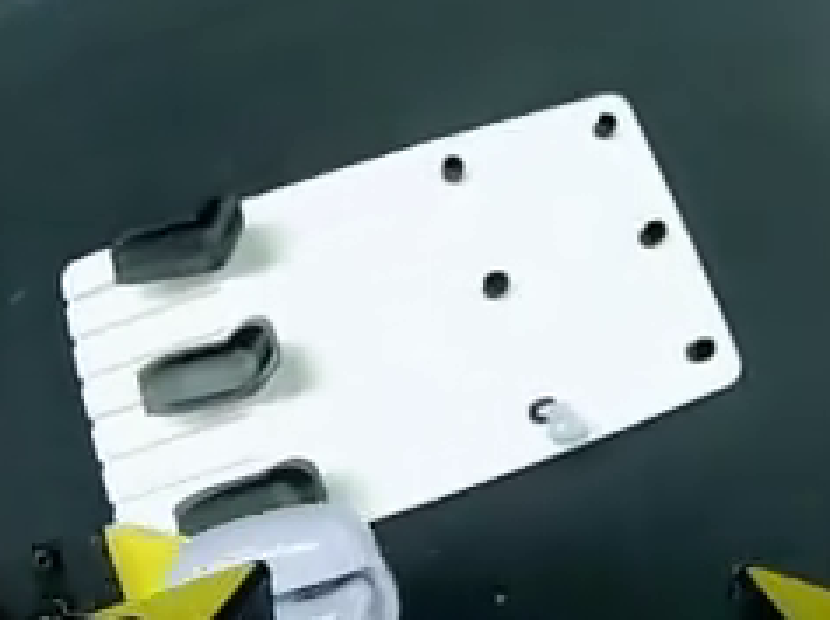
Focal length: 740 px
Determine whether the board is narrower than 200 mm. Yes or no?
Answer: Yes.
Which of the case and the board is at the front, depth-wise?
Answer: The case.
